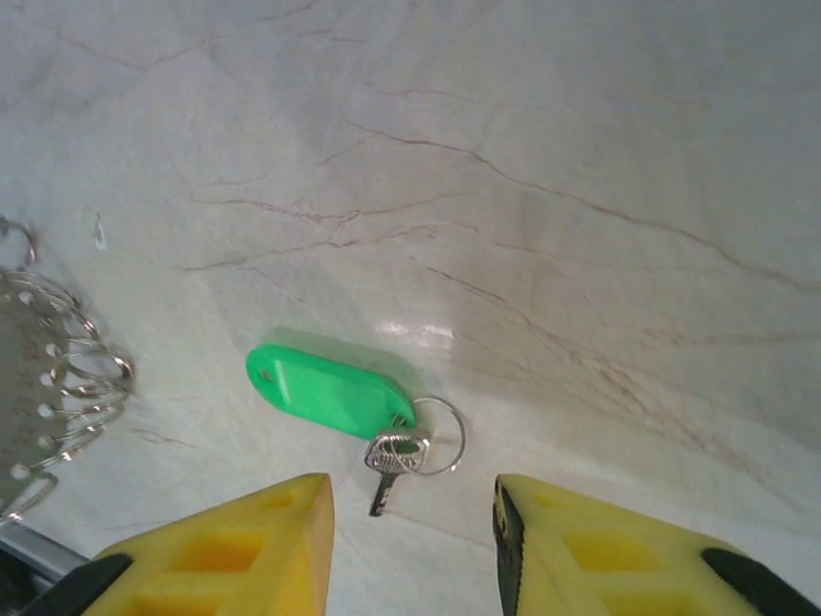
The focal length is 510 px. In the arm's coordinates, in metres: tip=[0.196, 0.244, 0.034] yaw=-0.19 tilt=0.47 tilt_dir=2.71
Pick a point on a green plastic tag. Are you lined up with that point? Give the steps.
Green plastic tag: pixel (327, 389)
Spot straight below the gripper: (460, 431)
Gap right in the image ≈ -0.033 m
Gap up in the image ≈ 0.006 m
Image right, in the arm's axes = (cos(yaw), sin(yaw)) = (cos(-0.19), sin(-0.19)) = (0.982, -0.189)
Image up, in the arm's axes = (-sin(yaw), cos(yaw)) = (0.189, 0.982)
Move = gap right × image right + gap up × image up = -0.033 × (0.982, -0.189) + 0.006 × (0.189, 0.982) = (-0.031, 0.012) m
Goal = tip + move = (0.196, 0.244) + (-0.031, 0.012) = (0.165, 0.256) m
Distance to move = √((-0.031)² + 0.012²) = 0.033 m
Lined up (within 0.02 m)? 0.033 ≥ 0.02, so no
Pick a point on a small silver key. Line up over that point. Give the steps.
Small silver key: pixel (395, 460)
Spot straight below the gripper: (460, 431)
Gap right in the image ≈ -0.014 m
Gap up in the image ≈ -0.008 m
Image right, in the arm's axes = (cos(yaw), sin(yaw)) = (cos(-0.19), sin(-0.19)) = (0.982, -0.189)
Image up, in the arm's axes = (-sin(yaw), cos(yaw)) = (0.189, 0.982)
Move = gap right × image right + gap up × image up = -0.014 × (0.982, -0.189) + (-0.008) × (0.189, 0.982) = (-0.015, -0.005) m
Goal = tip + move = (0.196, 0.244) + (-0.015, -0.005) = (0.181, 0.239) m
Distance to move = √((-0.015)² + (-0.005)²) = 0.016 m
Lined up already (within 0.02 m)? 0.016 < 0.02, so yes
